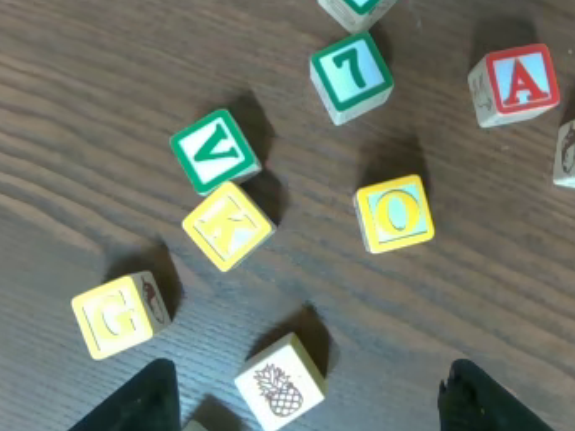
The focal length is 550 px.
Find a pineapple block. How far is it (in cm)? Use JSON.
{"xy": [280, 384], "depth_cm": 23.9}
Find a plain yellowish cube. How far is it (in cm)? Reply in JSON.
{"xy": [121, 312], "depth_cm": 24.3}
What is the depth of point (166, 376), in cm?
8.8
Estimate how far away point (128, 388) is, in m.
0.081
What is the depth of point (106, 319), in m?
0.243
